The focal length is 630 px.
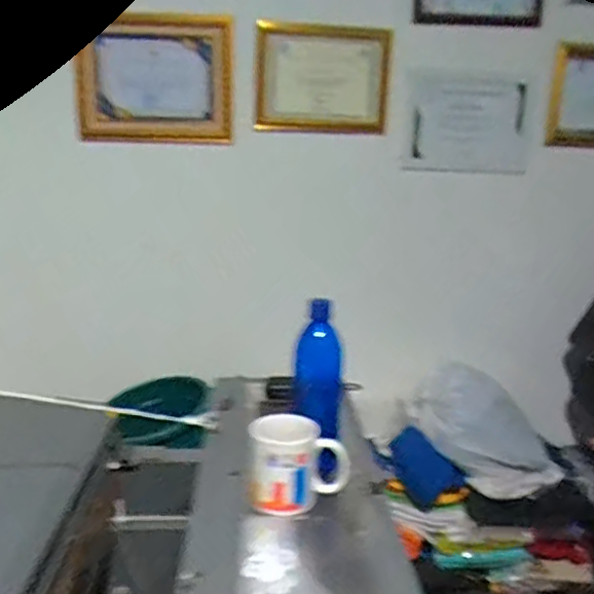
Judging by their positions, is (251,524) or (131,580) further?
(131,580)

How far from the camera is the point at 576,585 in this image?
1.76 meters

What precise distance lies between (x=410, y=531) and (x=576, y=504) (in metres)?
0.49

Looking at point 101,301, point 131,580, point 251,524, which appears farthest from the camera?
point 101,301

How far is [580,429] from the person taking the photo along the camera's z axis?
2015 mm

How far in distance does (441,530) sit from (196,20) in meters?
1.38

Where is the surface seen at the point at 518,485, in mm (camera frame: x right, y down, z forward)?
(581, 495, 1657)

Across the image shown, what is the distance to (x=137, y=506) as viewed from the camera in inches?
49.14

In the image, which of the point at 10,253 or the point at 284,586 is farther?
the point at 10,253

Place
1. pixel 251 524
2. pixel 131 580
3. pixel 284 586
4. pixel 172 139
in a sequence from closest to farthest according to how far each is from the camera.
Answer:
pixel 284 586
pixel 251 524
pixel 131 580
pixel 172 139

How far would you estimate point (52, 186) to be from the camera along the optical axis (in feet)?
5.46

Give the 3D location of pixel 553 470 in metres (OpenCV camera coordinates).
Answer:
(0.686, 0.463, 1.689)

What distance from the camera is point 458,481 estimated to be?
1.63m

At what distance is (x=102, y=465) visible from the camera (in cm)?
118.6

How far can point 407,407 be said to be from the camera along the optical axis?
1.72 m

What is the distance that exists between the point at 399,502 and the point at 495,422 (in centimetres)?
31.6

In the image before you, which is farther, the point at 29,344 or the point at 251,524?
the point at 29,344

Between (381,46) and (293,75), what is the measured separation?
22.7 centimetres

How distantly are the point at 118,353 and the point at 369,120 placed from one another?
94.5 centimetres

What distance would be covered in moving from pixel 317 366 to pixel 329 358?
0.078 ft

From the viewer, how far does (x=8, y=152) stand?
62.19 inches

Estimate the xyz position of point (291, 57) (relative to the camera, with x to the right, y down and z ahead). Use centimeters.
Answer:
(-1.3, -57.1, 150.2)

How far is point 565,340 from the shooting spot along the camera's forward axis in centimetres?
182.8
